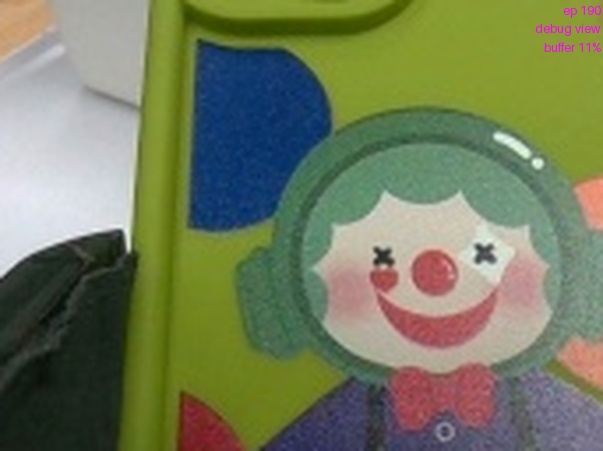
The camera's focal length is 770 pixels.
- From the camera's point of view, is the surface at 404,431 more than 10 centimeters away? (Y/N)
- N
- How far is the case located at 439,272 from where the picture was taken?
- 8.7 centimeters, roughly.
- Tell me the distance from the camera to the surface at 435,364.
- That's 8.3 centimeters.
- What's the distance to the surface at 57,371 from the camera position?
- I'd estimate 7.3 centimeters.
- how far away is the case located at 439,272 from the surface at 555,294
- 1.3 centimeters
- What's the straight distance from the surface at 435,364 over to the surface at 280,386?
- Around 1.7 centimeters, point to point.
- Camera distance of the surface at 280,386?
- The camera is 8.3 centimeters from the surface at 280,386.
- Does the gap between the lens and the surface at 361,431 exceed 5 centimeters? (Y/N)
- Y
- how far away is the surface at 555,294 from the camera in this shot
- 8.5 centimeters.
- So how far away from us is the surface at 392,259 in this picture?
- I'd say 8.8 centimeters.
